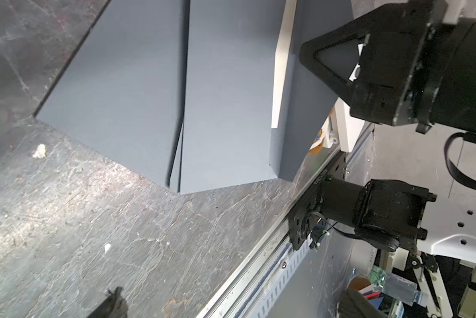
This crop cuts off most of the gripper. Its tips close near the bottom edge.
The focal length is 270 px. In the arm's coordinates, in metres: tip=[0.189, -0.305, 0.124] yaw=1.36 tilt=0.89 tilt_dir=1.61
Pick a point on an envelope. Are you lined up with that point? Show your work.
Envelope: pixel (224, 74)
Where the gripper would land if lowered vertically: (93, 213)
Gap right in the image ≈ 0.114 m
Gap up in the image ≈ 0.077 m
Image right, in the arm's axes = (cos(yaw), sin(yaw)) = (cos(1.36), sin(1.36)) = (0.209, 0.978)
Image up, in the arm's axes = (-sin(yaw), cos(yaw)) = (-0.978, 0.209)
Move = gap right × image right + gap up × image up = 0.114 × (0.209, 0.978) + 0.077 × (-0.978, 0.209) = (-0.051, 0.128) m
Goal = tip + move = (0.189, -0.305) + (-0.051, 0.128) = (0.138, -0.177) m
Distance to move = √((-0.051)² + 0.128²) = 0.138 m
Lined up (within 0.02 m)? 0.138 ≥ 0.02, so no
